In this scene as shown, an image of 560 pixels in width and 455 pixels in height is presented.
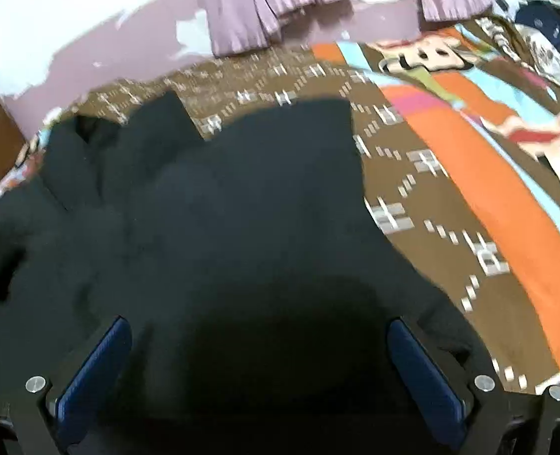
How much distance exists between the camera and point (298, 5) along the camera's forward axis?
0.72 m

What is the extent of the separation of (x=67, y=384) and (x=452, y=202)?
22.5 centimetres

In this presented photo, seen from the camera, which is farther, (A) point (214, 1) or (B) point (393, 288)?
(A) point (214, 1)

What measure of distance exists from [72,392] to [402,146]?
27.1 centimetres

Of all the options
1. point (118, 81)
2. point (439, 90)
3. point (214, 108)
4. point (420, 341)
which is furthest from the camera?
point (118, 81)

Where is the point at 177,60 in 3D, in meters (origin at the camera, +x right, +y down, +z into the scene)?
(-0.342, -0.577, 0.890)

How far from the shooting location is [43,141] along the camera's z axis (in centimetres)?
68.6

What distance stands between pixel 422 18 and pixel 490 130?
0.84m

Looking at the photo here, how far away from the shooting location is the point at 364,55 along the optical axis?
66.6 cm

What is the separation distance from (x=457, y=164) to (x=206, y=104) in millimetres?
381

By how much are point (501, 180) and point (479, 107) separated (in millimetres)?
354

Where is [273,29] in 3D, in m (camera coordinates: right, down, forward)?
(-0.010, -0.575, 0.748)

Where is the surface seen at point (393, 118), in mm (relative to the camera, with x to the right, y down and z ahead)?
(115, -109, 278)

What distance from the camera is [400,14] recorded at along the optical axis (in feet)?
2.63

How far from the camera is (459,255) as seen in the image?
153 mm

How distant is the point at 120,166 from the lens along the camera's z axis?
28.6 cm

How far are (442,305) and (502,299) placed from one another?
0.147 feet

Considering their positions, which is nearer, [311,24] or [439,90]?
[439,90]

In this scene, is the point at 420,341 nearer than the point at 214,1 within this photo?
Yes

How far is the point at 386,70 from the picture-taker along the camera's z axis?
62.9 centimetres

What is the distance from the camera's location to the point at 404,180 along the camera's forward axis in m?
0.21

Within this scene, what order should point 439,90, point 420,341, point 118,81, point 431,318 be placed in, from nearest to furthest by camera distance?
point 420,341 < point 431,318 < point 439,90 < point 118,81

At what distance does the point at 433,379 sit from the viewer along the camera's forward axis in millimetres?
73
